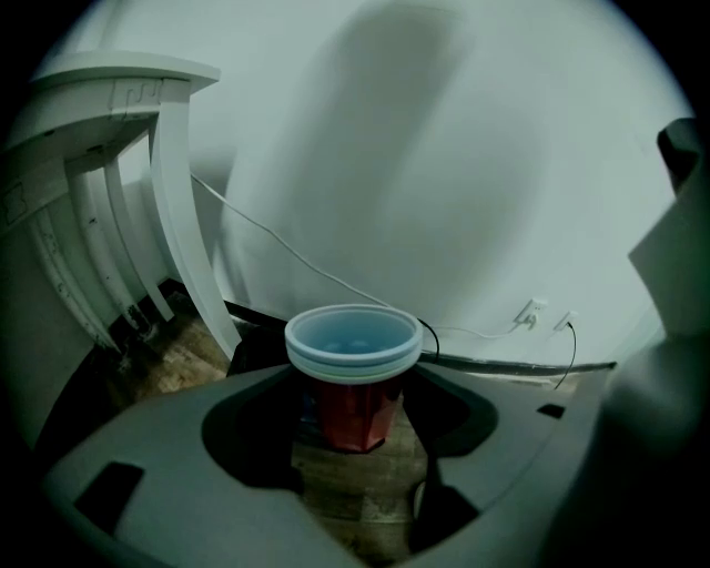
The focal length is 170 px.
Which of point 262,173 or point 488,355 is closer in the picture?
point 262,173

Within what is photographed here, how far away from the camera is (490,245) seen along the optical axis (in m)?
0.312

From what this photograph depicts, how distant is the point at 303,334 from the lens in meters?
0.089

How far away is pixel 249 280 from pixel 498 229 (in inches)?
27.63

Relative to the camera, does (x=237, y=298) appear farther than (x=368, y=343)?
Yes

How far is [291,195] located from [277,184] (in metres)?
0.040

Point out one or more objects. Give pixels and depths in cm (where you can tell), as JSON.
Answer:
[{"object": "plain wall", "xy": [444, 165], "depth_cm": 24.7}, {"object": "white counter", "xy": [121, 83]}, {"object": "red paper cup", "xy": [352, 371], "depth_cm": 5.9}, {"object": "cable", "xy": [280, 240]}]

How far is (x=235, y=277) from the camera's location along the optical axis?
0.503 meters

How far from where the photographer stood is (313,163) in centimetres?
28.2

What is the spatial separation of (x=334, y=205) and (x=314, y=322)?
0.977 feet

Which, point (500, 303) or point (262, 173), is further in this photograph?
point (500, 303)

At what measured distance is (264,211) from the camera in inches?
13.97

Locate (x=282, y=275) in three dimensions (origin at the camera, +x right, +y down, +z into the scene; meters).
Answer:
(-0.211, -0.022, 0.461)

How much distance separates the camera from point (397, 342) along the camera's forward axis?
0.092 meters

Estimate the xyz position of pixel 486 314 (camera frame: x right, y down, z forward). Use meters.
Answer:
(0.390, 0.093, 0.417)

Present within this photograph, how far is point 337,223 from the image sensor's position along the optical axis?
1.147 ft

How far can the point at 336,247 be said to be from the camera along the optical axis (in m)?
0.384

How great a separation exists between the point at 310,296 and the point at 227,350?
0.986 feet
